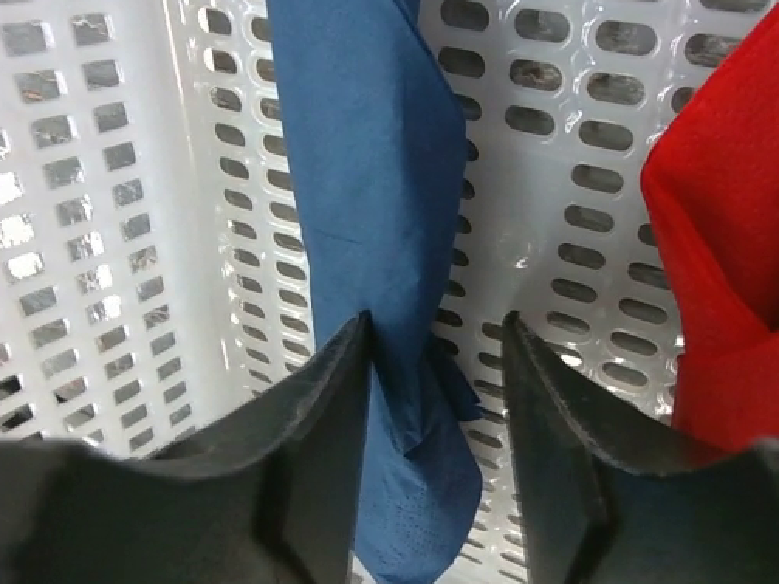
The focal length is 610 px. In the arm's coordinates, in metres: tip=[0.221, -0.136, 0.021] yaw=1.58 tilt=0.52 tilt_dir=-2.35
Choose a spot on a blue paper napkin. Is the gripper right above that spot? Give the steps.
Blue paper napkin: at (374, 123)
Spot straight below the gripper: (436, 332)
Gap right in the picture: about -0.007 m
Gap up in the picture: about 0.055 m
Picture right, in the arm's axes = (cos(yaw), sin(yaw)) = (cos(1.58), sin(1.58)) = (-0.009, 1.000)
Picture up, in the arm's axes = (-sin(yaw), cos(yaw)) = (-1.000, -0.009)
Move = gap right * picture right + gap up * picture up = -0.007 * (-0.009, 1.000) + 0.055 * (-1.000, -0.009) = (-0.055, -0.007) m
Goal = tip + move = (0.221, -0.136) + (-0.055, -0.007) = (0.166, -0.143) m
Length of the move = sqrt((-0.055)^2 + (-0.007)^2) = 0.055 m
Lined up (within 0.02 m)? 0.055 >= 0.02, so no
